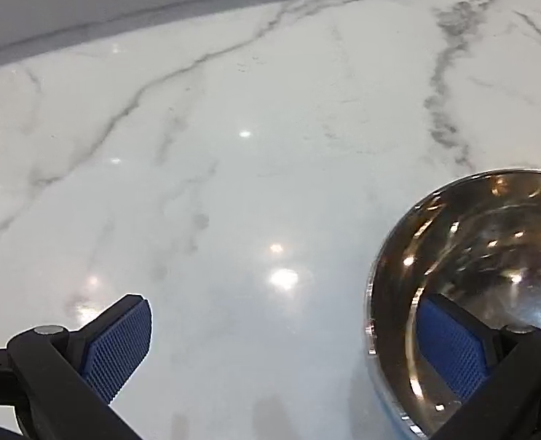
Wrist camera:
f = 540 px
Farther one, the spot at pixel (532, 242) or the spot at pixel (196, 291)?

the spot at pixel (196, 291)

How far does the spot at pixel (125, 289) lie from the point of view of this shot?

267 mm

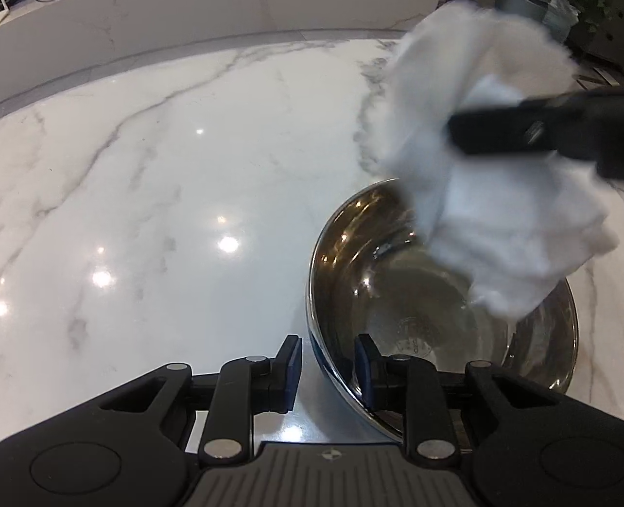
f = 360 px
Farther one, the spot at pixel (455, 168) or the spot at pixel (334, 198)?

the spot at pixel (334, 198)

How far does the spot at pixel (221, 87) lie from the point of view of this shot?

306 mm

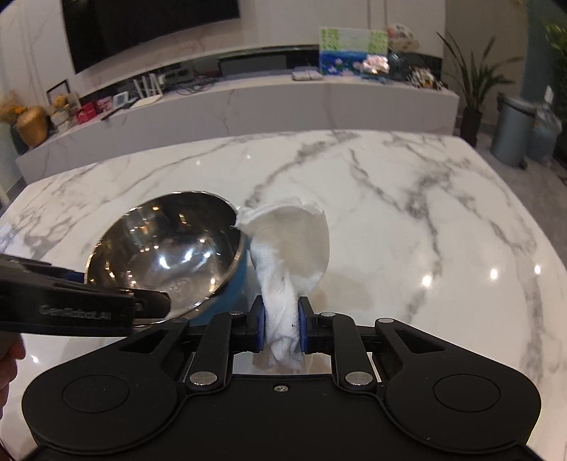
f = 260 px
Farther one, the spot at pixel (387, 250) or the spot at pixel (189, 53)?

the spot at pixel (189, 53)

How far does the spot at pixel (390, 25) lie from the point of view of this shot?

1023 mm

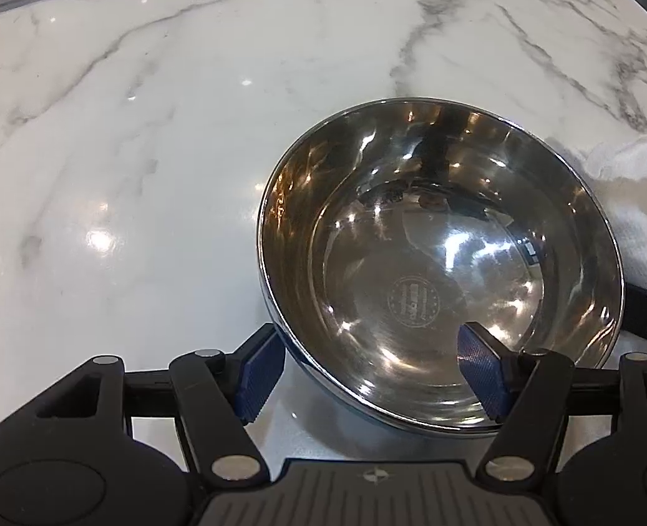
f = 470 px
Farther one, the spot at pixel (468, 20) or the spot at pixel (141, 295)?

the spot at pixel (468, 20)

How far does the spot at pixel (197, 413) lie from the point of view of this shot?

79 mm

